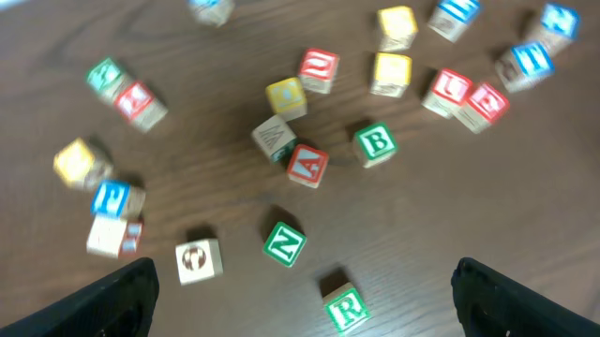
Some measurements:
[request] If the photo were rotated 90 degrees clockwise, would the green-faced block at 286,241 appear below or above the yellow block at 392,65?
[reply] above
[request] Is the yellow block at 392,65 less or more of a hazard to an arm working on the left side of the view than to one on the right?
[reply] less
